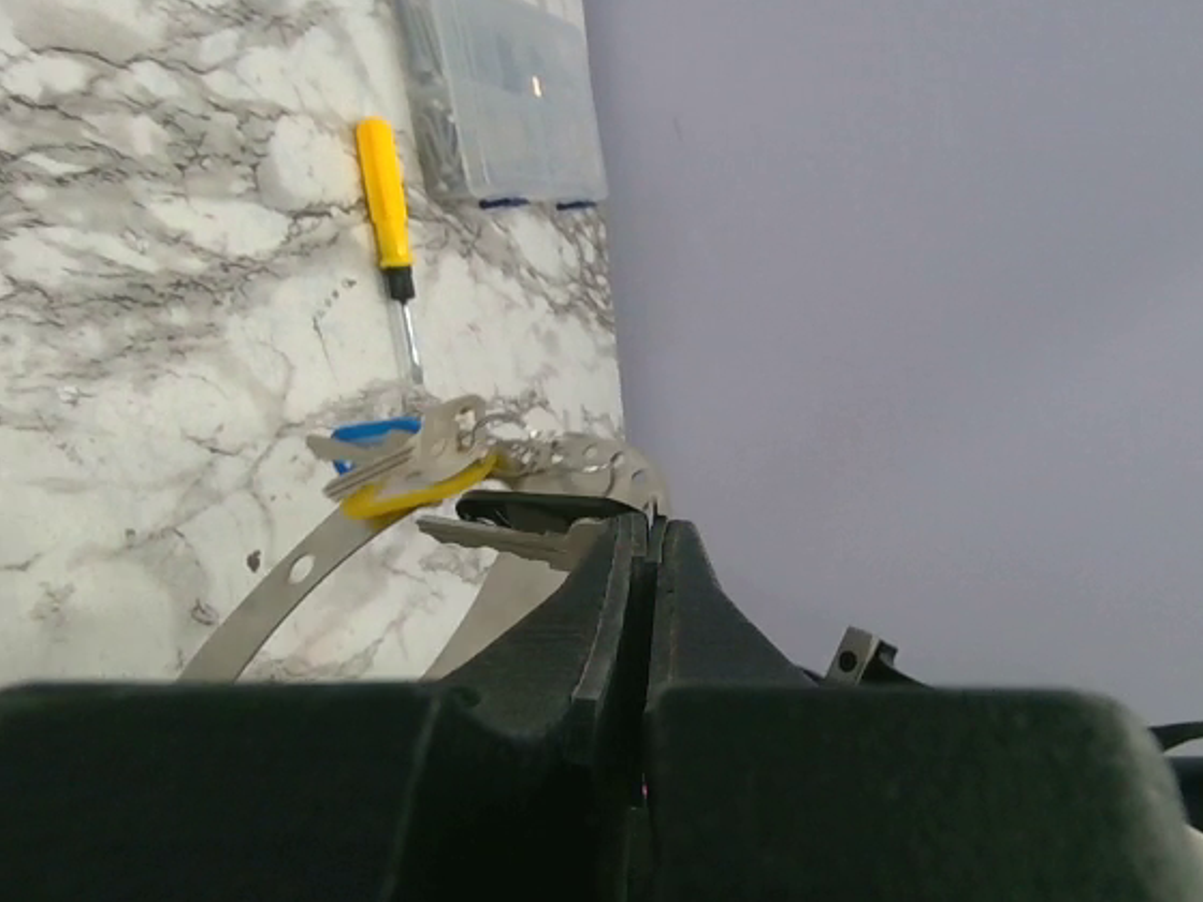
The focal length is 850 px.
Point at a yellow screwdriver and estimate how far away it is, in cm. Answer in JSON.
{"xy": [379, 164], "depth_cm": 46.0}
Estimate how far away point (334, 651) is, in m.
0.414
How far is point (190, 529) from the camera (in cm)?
34.2
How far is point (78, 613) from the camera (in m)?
0.296
